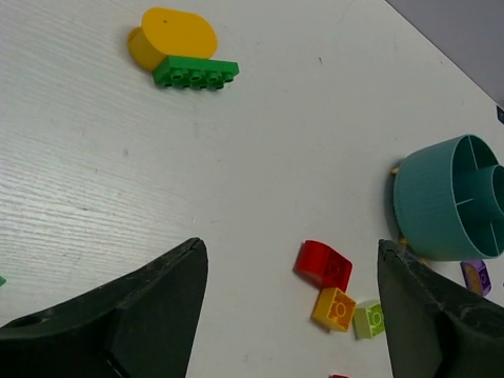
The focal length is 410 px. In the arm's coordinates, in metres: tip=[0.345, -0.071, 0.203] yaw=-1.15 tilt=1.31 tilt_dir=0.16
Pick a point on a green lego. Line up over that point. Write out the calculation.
Green lego: pixel (177, 72)
Going straight down, the gripper lands at: (109, 288)
Error right in the picture: about 0.015 m
Error up in the picture: about 0.161 m
Picture right, in the arm's axes = (cos(yaw), sin(yaw)) = (cos(-1.15), sin(-1.15)) = (0.408, -0.913)
Picture up, in the arm's axes = (-sin(yaw), cos(yaw)) = (0.913, 0.408)
Move = error right * picture right + error up * picture up = 0.015 * (0.408, -0.913) + 0.161 * (0.913, 0.408) = (0.153, 0.052) m
Target = tip + move = (0.345, -0.071) + (0.153, 0.052) = (0.498, -0.019) m
Length of the move = sqrt(0.153^2 + 0.052^2) = 0.162 m
Lined up before the move (within 0.02 m)? 0.162 >= 0.02, so no
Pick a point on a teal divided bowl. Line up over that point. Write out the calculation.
Teal divided bowl: pixel (455, 198)
Going straight down, the gripper lands at: (109, 288)
Error right in the picture: about 0.335 m
Error up in the picture: about 0.120 m
Picture right, in the arm's axes = (cos(yaw), sin(yaw)) = (cos(-1.15), sin(-1.15)) = (0.408, -0.913)
Picture up, in the arm's axes = (-sin(yaw), cos(yaw)) = (0.913, 0.408)
Move = error right * picture right + error up * picture up = 0.335 * (0.408, -0.913) + 0.120 * (0.913, 0.408) = (0.246, -0.257) m
Target = tip + move = (0.345, -0.071) + (0.246, -0.257) = (0.591, -0.328) m
Length of the move = sqrt(0.246^2 + (-0.257)^2) = 0.356 m
Lined up before the move (within 0.02 m)? 0.356 >= 0.02, so no
